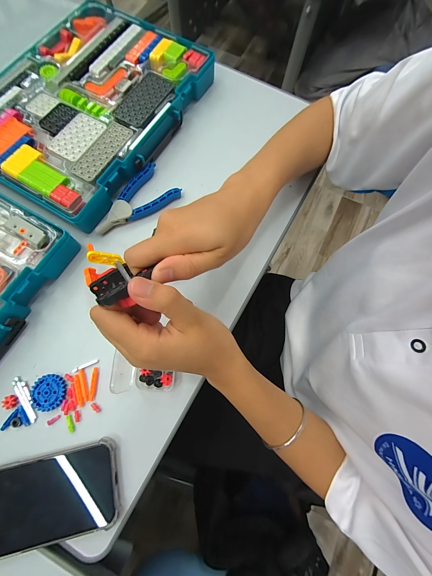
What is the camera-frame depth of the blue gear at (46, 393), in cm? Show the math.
Edge pixels: (48, 374), (48, 412)
Physical span parallel to the image plane ≈ 4.5 cm
Span in the image = 412 - 374 = 38 px
Focal length ≈ 240 px
Distance from the camera = focal length × physical span / span in the image = 240 × 4.5 / 38 = 28.4 cm
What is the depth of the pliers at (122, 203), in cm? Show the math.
Edge pixels: (95, 231), (181, 189)
Physical span parallel to the image plane ≈ 13.9 cm
Span in the image = √((181 - 95)² + (231 - 189)²) = 96 px
Distance from the camera = focal length × physical span / span in the image = 240 × 13.9 / 96 = 34.8 cm
